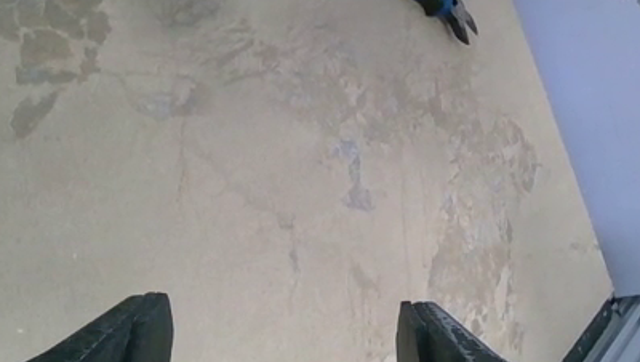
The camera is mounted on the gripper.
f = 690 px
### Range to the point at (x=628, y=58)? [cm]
Approximately 74.9 cm.

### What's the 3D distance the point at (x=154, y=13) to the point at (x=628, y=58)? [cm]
Approximately 54.5 cm.

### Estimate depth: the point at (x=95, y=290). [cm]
Approximately 35.9 cm.

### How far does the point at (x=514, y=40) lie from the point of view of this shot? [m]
Approximately 0.741 m.

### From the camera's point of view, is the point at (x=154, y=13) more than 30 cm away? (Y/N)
Y.

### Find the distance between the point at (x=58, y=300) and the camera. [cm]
Approximately 34.5 cm.

